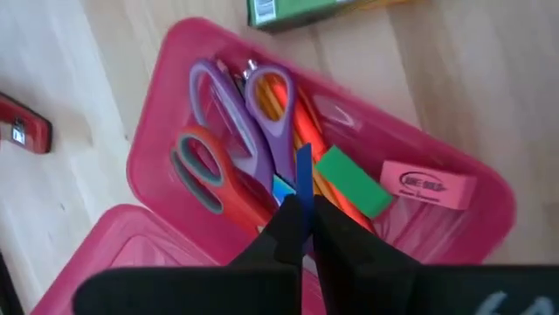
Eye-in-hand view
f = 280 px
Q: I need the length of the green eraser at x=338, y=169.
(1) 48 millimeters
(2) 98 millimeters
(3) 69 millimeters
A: 1
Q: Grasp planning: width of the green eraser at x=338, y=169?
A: 19 millimeters
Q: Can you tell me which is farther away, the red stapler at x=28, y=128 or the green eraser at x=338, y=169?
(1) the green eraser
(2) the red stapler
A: 2
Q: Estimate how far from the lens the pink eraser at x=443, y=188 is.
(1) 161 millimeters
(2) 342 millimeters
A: 1
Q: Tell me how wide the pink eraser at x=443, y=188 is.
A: 18 millimeters
